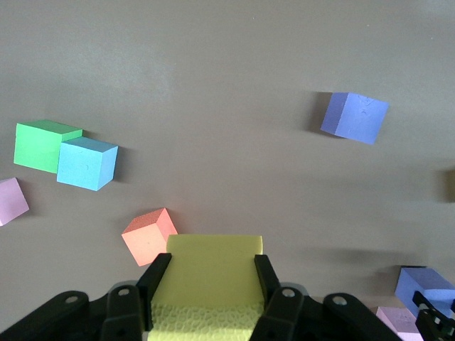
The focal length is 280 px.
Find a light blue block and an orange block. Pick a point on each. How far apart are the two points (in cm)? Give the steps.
Light blue block: pixel (87, 159), depth ~ 38.8 cm
Orange block: pixel (146, 234), depth ~ 42.3 cm
Difference in the image plane ~ 13.5 cm
Depth difference = 42.3 - 38.8 = 3.5 cm
Straight-line distance = sqrt(difference in the image plane**2 + depth difference**2) = sqrt(13.5**2 + 3.5**2) = 13.9 cm
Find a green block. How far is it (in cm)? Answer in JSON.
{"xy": [38, 138], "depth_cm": 38.0}
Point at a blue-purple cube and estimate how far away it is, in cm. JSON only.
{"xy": [424, 280], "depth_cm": 48.2}
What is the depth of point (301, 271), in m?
0.52
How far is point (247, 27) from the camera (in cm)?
40.1
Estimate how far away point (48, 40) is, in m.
0.40
